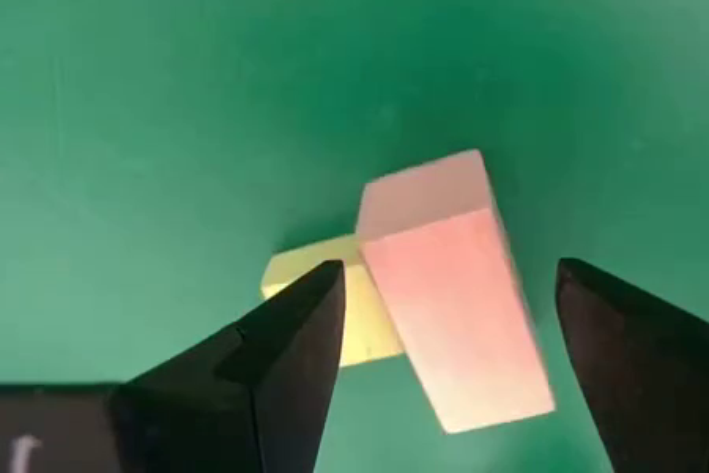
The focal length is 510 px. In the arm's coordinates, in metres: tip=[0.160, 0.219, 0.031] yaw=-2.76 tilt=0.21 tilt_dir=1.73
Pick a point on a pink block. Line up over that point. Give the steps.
Pink block: at (448, 289)
Going straight down, the gripper lands at: (447, 277)
Offset right in the image ≈ -0.001 m
Offset up in the image ≈ 0.000 m
Image right, in the arm's axes = (cos(yaw), sin(yaw)) = (cos(-2.76), sin(-2.76)) = (-0.928, -0.372)
Image up, in the arm's axes = (-sin(yaw), cos(yaw)) = (0.372, -0.928)
Move = offset right × image right + offset up × image up = -0.001 × (-0.928, -0.372) + 0.000 × (0.372, -0.928) = (0.001, 0.000) m
New position = tip + move = (0.160, 0.219) + (0.001, 0.000) = (0.161, 0.219) m
Distance to move = √(0.001² + 0.000²) = 0.001 m
Lined up before moving (within 0.02 m)? 0.001 < 0.02, so yes
